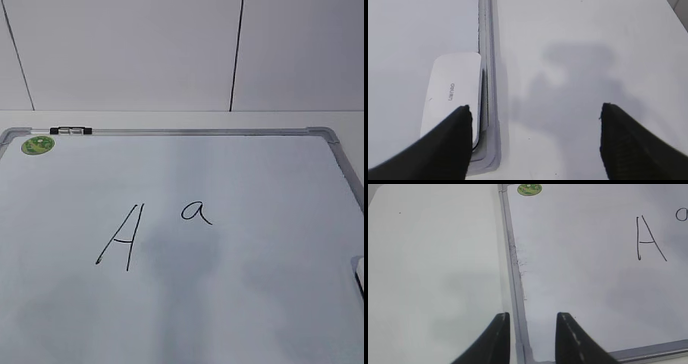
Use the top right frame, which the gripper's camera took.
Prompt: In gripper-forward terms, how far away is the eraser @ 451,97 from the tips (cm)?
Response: Approximately 16.8 centimetres

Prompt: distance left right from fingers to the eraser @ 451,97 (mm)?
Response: 95 millimetres left

